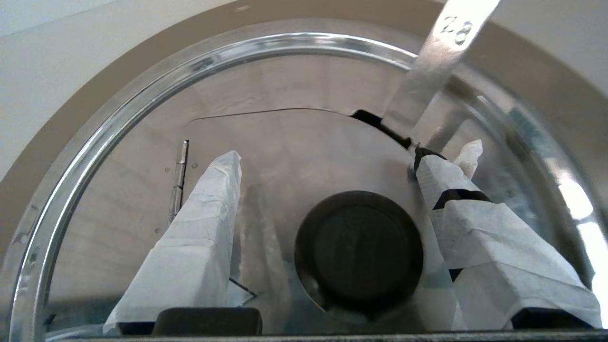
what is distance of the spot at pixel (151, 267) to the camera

The depth is 3 in.

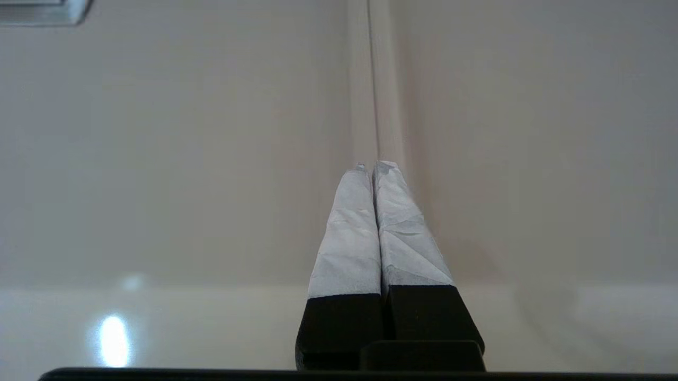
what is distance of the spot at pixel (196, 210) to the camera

The depth is 6 in.

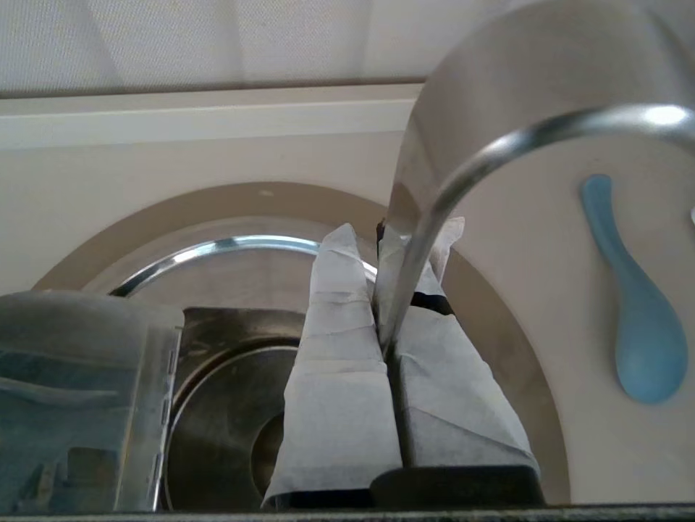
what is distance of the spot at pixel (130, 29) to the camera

The depth is 10 in.

